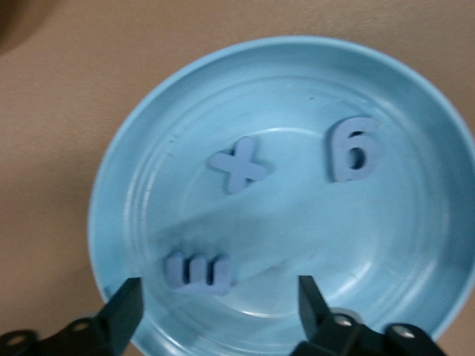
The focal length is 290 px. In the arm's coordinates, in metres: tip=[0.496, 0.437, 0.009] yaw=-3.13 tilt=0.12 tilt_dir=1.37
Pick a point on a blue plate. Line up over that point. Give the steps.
Blue plate: pixel (133, 134)
Where the gripper would land: (220, 281)
Offset right in the image ≈ -0.038 m
Offset up in the image ≈ 0.085 m
Image right, in the arm's axes = (cos(yaw), sin(yaw)) = (cos(-3.13), sin(-3.13)) = (-1.000, -0.012)
Image up, in the arm's axes = (-sin(yaw), cos(yaw)) = (0.012, -1.000)
Move = offset right × image right + offset up × image up = -0.038 × (-1.000, -0.012) + 0.085 × (0.012, -1.000) = (0.039, -0.085) m
New position = tip + move = (0.496, 0.437) + (0.039, -0.085) = (0.535, 0.352) m
Length of the move = √(0.039² + (-0.085)²) = 0.094 m
Lined up to begin with (within 0.02 m)? 0.094 ≥ 0.02, so no
